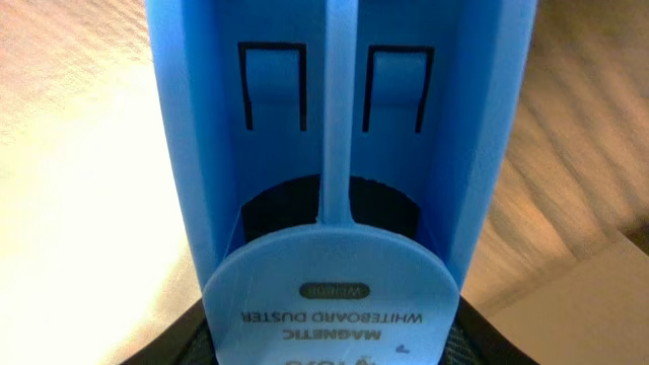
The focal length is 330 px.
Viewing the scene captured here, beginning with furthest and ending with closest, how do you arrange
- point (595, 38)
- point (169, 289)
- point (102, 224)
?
point (169, 289) > point (102, 224) > point (595, 38)

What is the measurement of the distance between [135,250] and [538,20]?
0.591ft

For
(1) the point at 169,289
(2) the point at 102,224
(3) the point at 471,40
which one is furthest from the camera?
(1) the point at 169,289

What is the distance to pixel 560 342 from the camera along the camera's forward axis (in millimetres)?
141

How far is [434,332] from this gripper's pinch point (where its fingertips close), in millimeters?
38

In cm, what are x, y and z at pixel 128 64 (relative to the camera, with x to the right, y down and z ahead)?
(-6.4, -3.8, 10.5)

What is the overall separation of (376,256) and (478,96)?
0.032 m

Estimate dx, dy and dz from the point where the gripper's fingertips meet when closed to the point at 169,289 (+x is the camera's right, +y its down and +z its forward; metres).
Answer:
(-0.078, 0.020, 0.070)

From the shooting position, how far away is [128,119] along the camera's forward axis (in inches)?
4.54

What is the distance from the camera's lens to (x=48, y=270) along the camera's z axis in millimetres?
157

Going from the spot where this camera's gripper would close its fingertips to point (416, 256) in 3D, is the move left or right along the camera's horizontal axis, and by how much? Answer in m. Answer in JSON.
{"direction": "right", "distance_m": 0.017}

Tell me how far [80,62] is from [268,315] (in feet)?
0.334

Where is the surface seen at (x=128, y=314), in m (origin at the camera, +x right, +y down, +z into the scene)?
(-0.107, 0.071, 0.176)

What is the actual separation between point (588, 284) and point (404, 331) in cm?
12.7

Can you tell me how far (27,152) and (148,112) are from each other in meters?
0.052

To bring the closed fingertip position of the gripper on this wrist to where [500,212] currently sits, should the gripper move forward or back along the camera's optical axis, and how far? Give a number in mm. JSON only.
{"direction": "forward", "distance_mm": 45}

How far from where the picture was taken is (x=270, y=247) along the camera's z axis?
59 mm

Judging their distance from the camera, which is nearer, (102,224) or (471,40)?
(471,40)

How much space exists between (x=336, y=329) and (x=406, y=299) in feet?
0.051

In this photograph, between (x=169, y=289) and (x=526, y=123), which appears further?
(x=169, y=289)

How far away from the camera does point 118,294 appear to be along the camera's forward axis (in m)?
0.166

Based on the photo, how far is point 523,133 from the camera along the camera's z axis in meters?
0.120

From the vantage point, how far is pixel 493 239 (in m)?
0.148

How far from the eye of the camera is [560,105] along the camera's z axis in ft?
0.375

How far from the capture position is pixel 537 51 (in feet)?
0.342

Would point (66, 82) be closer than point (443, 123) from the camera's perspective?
No

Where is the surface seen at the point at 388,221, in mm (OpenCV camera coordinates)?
(14, 9, 76)
